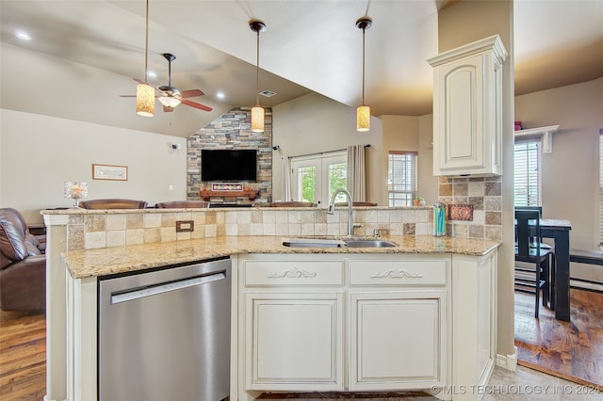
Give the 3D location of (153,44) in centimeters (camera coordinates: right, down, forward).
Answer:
(-203, -213, 379)

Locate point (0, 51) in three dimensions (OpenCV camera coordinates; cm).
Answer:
(-435, -216, 400)

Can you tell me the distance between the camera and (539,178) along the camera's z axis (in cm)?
387

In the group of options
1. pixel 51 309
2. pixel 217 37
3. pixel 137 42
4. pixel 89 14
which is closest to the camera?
pixel 51 309

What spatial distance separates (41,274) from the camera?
2.58 m

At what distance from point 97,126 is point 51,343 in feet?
18.6

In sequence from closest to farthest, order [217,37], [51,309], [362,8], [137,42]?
[51,309] → [362,8] → [217,37] → [137,42]

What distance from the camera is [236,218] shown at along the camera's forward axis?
6.79 feet

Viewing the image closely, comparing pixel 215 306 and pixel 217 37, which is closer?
pixel 215 306

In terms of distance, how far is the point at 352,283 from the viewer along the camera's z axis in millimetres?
1482

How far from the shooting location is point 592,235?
11.4 feet

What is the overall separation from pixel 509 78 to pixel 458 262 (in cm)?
135

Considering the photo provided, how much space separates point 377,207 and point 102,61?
5032 millimetres

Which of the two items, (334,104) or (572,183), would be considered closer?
(572,183)

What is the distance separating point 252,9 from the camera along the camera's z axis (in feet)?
7.61

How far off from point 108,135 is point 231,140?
101 inches

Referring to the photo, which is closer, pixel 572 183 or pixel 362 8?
pixel 362 8

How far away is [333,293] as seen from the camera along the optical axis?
1484 millimetres

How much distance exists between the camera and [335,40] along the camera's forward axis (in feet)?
9.16

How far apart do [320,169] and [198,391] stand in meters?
5.12

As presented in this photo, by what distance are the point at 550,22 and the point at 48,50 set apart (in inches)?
246

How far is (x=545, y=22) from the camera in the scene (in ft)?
7.77

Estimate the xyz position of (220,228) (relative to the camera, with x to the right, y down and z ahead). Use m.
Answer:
(-0.60, 0.20, 2.04)
